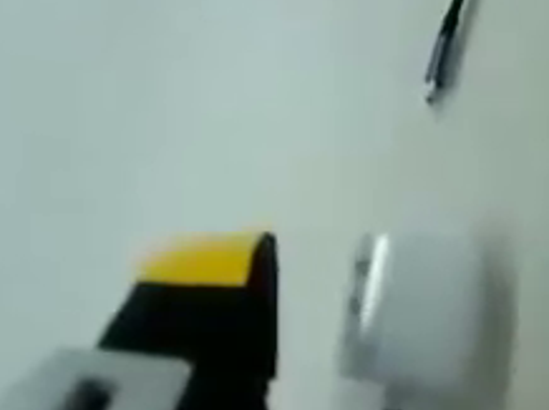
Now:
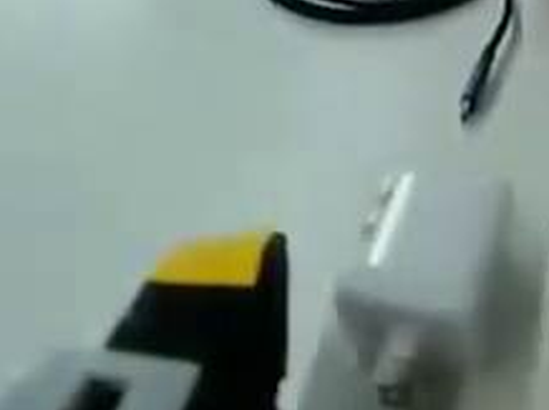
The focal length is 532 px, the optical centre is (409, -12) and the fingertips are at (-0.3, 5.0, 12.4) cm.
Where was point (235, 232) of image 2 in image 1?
[222, 232]
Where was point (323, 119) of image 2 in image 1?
[280, 93]
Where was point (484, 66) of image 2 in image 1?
[448, 34]
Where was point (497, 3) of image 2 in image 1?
out of view
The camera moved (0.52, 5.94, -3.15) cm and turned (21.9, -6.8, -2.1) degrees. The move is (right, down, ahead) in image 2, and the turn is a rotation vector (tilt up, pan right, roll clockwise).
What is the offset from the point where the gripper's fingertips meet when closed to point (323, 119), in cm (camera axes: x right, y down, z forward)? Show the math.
Match in image 1: (280, 93)
Lens distortion: small
With the camera's turn undone = (280, 93) rotated by (-21.9, 6.8, 2.1) degrees = (322, 324)
Shift in y = 324 - 119 = 205 px
Pixels from centre = 324 - (-12) = 336 px
Depth = (focal length * move down - pixels from centre * move ahead) / shift = (532 * 5.94 - 336 * (-3.15)) / 205 = (3160.08 - (-1058.4)) / 205 = 4218.48 / 205 = 20.6 cm
Right of the camera ≈ -3.5 cm
Down from the camera ≈ 5.3 cm
Offset = (right, down, depth) - fingertips = (-3.5, 5.3, 20.6) - (-0.3, 5.0, 12.4) = (-3.2, 0.3, 8.2) cm
Between the fingers? no
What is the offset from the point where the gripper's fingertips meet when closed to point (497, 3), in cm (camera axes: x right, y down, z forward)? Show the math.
Match in image 1: out of view, so can't triangulate
Depth ≈ 28.3 cm
Right of the camera = (x - centre x) * depth / focal length = (497 - 409) * 28.3 / 532 = 4.7 cm
Down from the camera = (y - centre y) * depth / focal length = (3 - (-12)) * 28.3 / 532 = 0.8 cm
Offset = (right, down, depth) - fingertips = (4.7, 0.8, 28.3) - (-0.3, 5.0, 12.4) = (5.0, -4.2, 15.9) cm
Between the fingers? no
